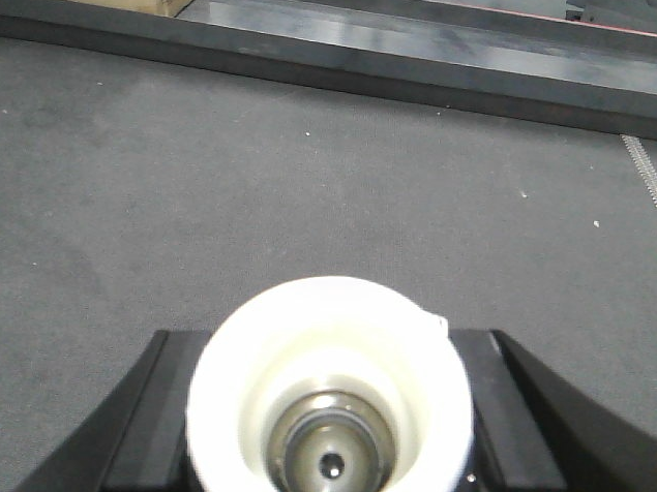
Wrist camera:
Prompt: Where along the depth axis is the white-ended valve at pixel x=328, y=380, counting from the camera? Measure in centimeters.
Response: 10.5

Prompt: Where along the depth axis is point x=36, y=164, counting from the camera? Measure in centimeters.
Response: 63.9

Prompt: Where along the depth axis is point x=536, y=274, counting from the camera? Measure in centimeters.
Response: 61.5

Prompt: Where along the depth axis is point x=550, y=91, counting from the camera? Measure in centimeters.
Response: 79.5

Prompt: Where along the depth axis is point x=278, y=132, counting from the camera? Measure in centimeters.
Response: 73.2

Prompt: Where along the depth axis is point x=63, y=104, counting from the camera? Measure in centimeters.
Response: 72.4

